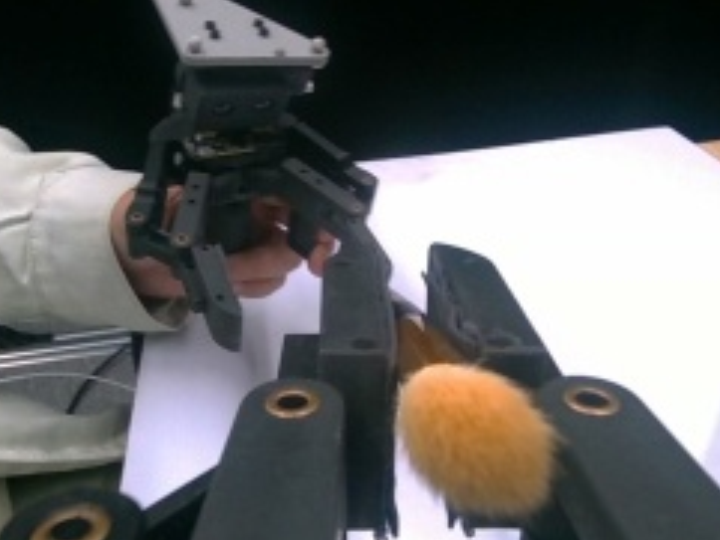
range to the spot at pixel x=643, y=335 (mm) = 402
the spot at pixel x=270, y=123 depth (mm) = 315
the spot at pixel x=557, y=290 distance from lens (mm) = 444
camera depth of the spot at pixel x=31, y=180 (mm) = 405
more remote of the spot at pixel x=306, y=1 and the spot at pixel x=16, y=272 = spot at pixel x=306, y=1
